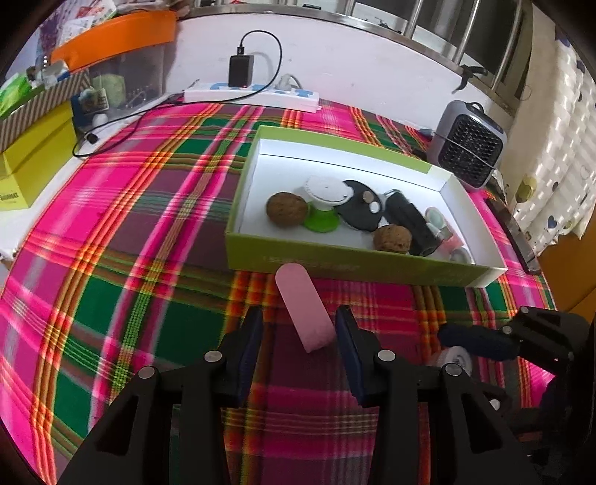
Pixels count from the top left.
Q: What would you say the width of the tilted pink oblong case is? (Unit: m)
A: 0.019 m
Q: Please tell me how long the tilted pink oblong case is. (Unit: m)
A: 0.050 m
